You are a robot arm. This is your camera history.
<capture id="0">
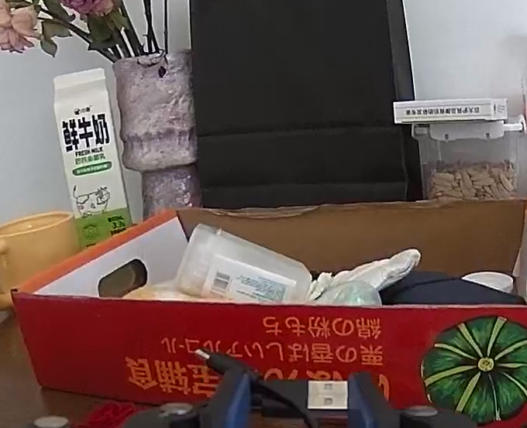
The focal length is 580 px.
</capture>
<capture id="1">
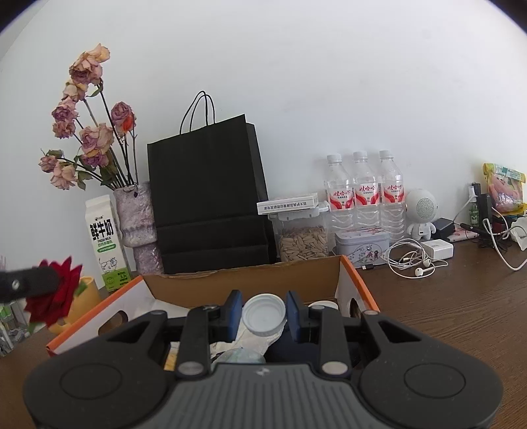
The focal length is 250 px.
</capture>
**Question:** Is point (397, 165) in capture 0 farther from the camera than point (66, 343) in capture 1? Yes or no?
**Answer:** yes

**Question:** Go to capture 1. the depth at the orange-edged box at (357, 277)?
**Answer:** 0.250 m

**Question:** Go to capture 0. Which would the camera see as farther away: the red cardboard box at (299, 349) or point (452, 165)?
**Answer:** point (452, 165)

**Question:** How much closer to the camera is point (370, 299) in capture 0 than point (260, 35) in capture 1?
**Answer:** 0.173 m

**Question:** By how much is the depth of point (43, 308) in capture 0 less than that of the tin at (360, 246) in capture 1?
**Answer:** 0.103 m

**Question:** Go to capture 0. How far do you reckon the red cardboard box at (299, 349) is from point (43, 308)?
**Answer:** 0.165 m

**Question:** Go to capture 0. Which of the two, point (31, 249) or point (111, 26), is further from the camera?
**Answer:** point (111, 26)

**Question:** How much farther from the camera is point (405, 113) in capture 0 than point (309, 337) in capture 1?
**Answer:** 0.445 m

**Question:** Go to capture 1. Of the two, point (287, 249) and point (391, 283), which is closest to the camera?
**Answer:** point (391, 283)

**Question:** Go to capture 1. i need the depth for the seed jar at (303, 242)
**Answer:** 0.471 m

